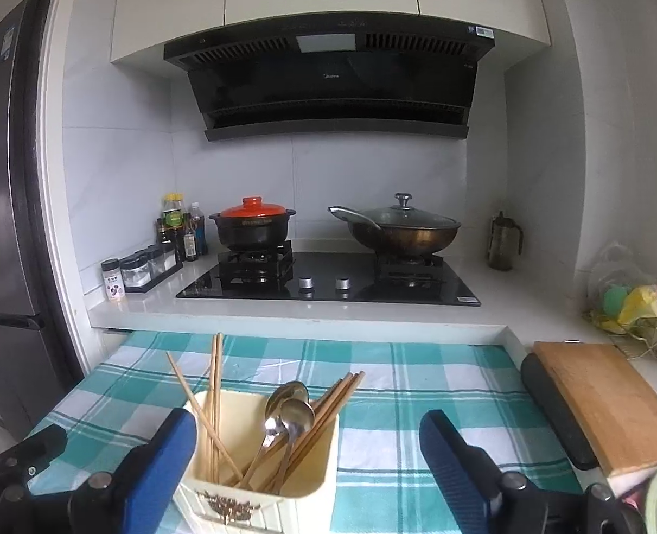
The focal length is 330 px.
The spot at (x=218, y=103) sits 97.3 cm from the camera.
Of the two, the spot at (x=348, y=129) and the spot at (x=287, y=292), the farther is the spot at (x=348, y=129).
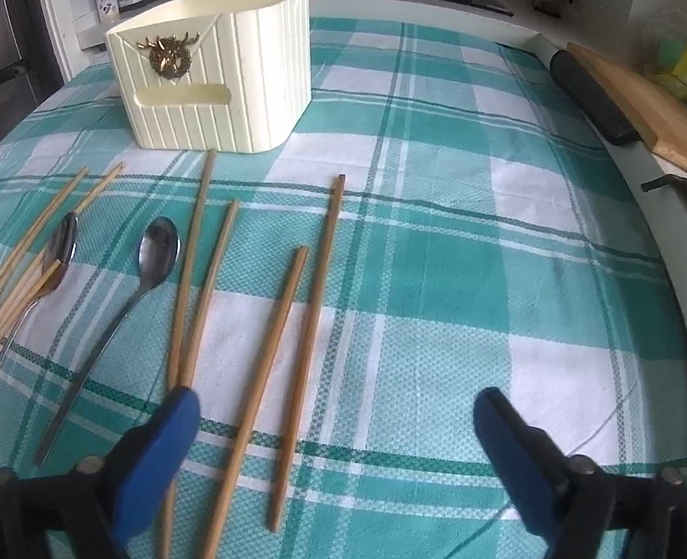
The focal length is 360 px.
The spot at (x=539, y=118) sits 35.8 cm from the camera.
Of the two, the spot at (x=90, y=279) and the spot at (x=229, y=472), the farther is the spot at (x=90, y=279).
